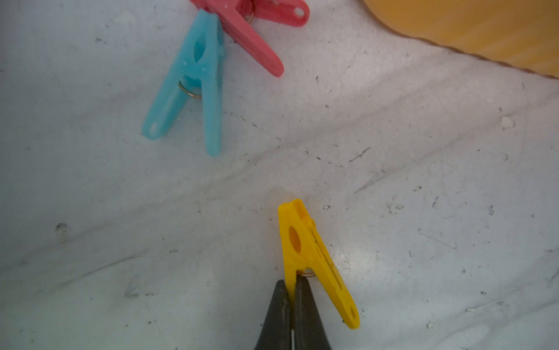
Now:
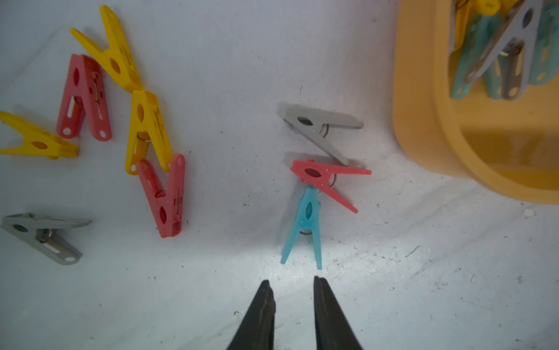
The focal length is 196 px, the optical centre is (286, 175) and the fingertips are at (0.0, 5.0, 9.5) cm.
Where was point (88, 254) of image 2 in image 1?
out of view
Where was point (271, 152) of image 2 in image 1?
out of view
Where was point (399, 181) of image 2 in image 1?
[349, 49]
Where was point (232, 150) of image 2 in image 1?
out of view
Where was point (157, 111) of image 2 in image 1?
out of view
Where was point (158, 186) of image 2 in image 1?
out of view
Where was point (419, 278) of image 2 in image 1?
[366, 195]
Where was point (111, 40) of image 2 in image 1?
out of view
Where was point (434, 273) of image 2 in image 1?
[387, 189]
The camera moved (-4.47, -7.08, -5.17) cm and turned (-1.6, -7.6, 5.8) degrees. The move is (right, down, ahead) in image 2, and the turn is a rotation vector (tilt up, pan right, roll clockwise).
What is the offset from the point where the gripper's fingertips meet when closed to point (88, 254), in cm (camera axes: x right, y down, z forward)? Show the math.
In image 1: out of view, so can't triangulate
Depth by eye: about 15.0 cm
Right of the camera: about -15.3 cm
Down from the camera: about 5.6 cm
Offset = (right, down, depth) - fingertips = (-15.3, 5.6, 15.0) - (0.0, 5.0, 9.5) = (-15.3, 0.6, 5.5) cm
Would closing now pinch that exact spot? no
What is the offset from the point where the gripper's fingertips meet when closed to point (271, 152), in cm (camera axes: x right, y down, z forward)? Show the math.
In image 1: out of view, so can't triangulate
Depth by eye: about 14.4 cm
Right of the camera = (x - centre x) * depth / focal length = (271 - 286) * 14.4 / 196 = -1.1 cm
Down from the camera = (y - centre y) * depth / focal length = (152 - 175) * 14.4 / 196 = -1.7 cm
Offset = (right, down, depth) - fingertips = (-1.1, -1.7, 14.4) - (0.0, 5.0, 9.5) = (-1.1, -6.7, 4.9) cm
Would closing now pinch that exact spot? no
